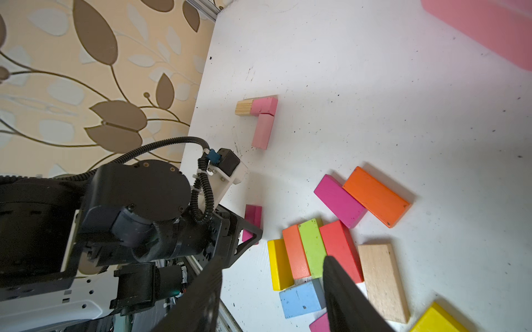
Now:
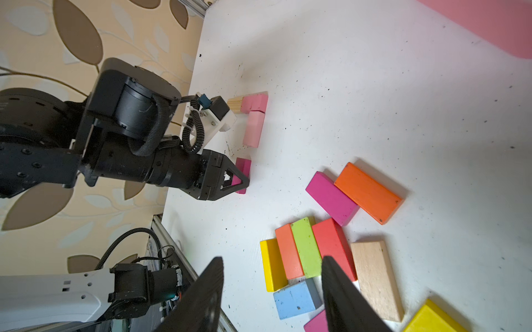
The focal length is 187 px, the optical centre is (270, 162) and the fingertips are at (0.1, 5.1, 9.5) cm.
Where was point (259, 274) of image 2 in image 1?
[265, 274]
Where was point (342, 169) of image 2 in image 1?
[351, 173]
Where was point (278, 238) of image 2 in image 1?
[285, 239]
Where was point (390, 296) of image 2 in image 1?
[396, 298]
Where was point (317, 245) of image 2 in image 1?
[324, 247]
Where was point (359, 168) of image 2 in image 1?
[367, 173]
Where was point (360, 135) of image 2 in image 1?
[369, 140]
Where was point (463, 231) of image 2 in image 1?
[470, 237]
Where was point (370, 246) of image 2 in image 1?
[377, 248]
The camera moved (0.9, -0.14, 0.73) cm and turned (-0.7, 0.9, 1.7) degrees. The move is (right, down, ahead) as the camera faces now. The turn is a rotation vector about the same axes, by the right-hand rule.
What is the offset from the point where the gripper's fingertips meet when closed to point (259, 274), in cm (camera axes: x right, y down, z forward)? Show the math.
In image 1: (265, 274)
Lens distortion: small
Corrected for the turn = (265, 274) rotated by (0.7, -0.9, -1.7) degrees = (265, 271)
Disparity in x = 265 − 259 = 6 px, too small to triangulate
Estimated depth ≈ 28.4 cm
Right of the camera ≈ -1.6 cm
Down from the camera ≈ 15.9 cm
Offset = (right, down, depth) − fingertips = (-1.6, 15.9, 28.4) − (0.1, 5.1, 9.5) = (-1.7, 10.8, 18.9) cm
Would the fingertips close on that exact spot? no
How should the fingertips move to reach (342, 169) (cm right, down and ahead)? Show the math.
In image 1: (351, 173)
Lens distortion: small
Corrected for the turn = (351, 173) rotated by (0.7, -0.9, -1.7) degrees = (348, 168)
Disparity in x = 348 − 342 = 6 px, too small to triangulate
Estimated depth ≈ 20.6 cm
Right of the camera = (x − centre x) × depth ÷ focal length = (342 − 270) × 20.6 ÷ 187 = 7.9 cm
Down from the camera = (y − centre y) × depth ÷ focal length = (169 − 162) × 20.6 ÷ 187 = 0.8 cm
Offset = (right, down, depth) − fingertips = (7.9, 0.8, 20.6) − (0.1, 5.1, 9.5) = (7.8, -4.3, 11.1) cm
Would the fingertips close on that exact spot? no
